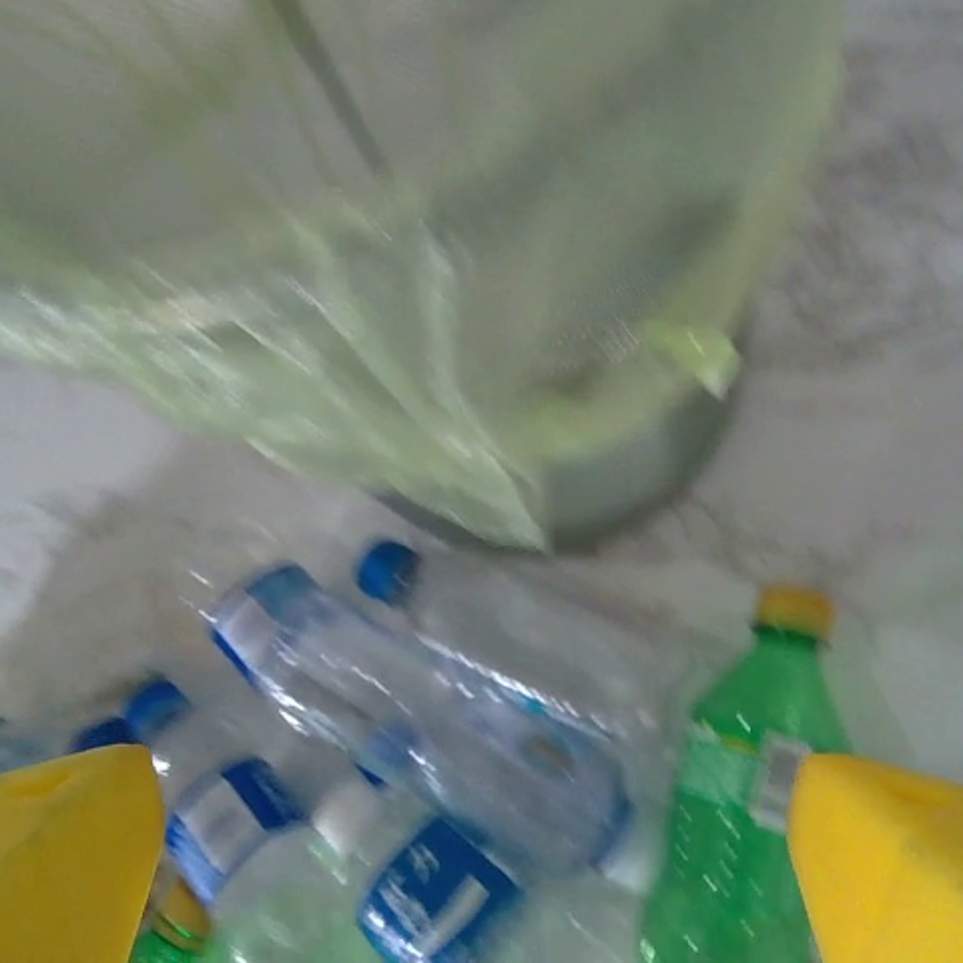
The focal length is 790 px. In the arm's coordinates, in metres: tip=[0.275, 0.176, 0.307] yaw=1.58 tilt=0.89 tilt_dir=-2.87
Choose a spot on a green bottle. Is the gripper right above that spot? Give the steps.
Green bottle: pixel (723, 903)
Going straight down, the gripper lands at: (665, 823)
Error right in the picture ≈ 0.020 m
Error up in the picture ≈ -0.027 m
Picture right, in the arm's axes = (cos(yaw), sin(yaw)) = (cos(1.58), sin(1.58)) = (-0.009, 1.000)
Picture up, in the arm's axes = (-sin(yaw), cos(yaw)) = (-1.000, -0.009)
Move = error right × picture right + error up × picture up = 0.020 × (-0.009, 1.000) + (-0.027) × (-1.000, -0.009) = (0.027, 0.020) m
Goal = tip + move = (0.275, 0.176) + (0.027, 0.020) = (0.302, 0.196) m
Length of the move = √(0.027² + 0.020²) = 0.034 m
Lined up (within 0.02 m)? 0.034 ≥ 0.02, so no
